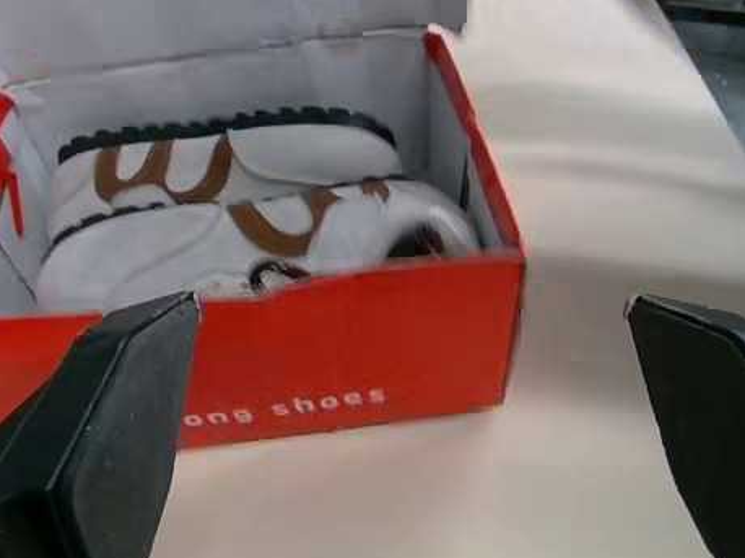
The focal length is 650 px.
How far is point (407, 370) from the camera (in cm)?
22.1
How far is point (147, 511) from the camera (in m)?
0.08
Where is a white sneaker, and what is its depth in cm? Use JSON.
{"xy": [244, 249], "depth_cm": 23.9}
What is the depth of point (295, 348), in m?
0.21
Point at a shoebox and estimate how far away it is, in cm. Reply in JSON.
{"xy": [108, 10], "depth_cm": 26.7}
